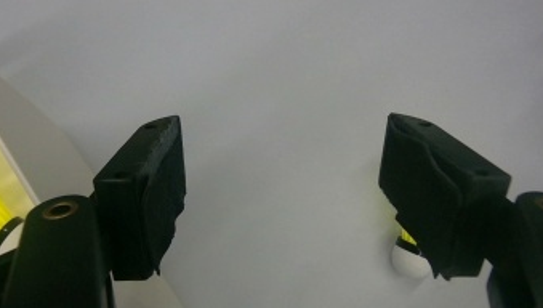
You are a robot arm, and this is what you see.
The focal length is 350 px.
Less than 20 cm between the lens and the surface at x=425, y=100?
no

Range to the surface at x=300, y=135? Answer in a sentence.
In camera coordinates, the surface at x=300, y=135 has a depth of 28.0 cm.

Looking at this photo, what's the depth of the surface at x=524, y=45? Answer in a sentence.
The depth of the surface at x=524, y=45 is 33.3 cm.

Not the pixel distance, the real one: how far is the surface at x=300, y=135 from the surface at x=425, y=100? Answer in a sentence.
The surface at x=300, y=135 and the surface at x=425, y=100 are 11.5 cm apart.

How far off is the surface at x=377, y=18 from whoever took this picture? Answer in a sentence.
Relative to the camera, the surface at x=377, y=18 sits at a depth of 32.3 cm.

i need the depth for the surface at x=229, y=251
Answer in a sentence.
The camera is separated from the surface at x=229, y=251 by 24.8 cm.

